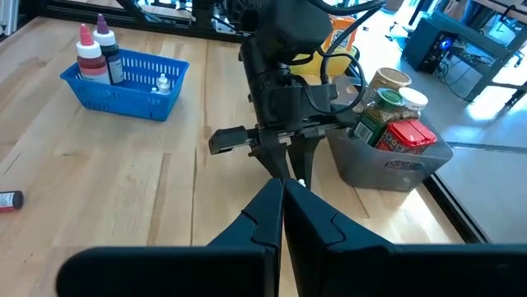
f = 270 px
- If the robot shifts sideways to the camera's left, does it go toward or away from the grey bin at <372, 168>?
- away from
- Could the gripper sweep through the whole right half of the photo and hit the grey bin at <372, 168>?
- yes
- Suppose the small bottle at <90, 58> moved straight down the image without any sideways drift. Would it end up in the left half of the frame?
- yes
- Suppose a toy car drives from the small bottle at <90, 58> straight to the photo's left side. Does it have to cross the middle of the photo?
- no
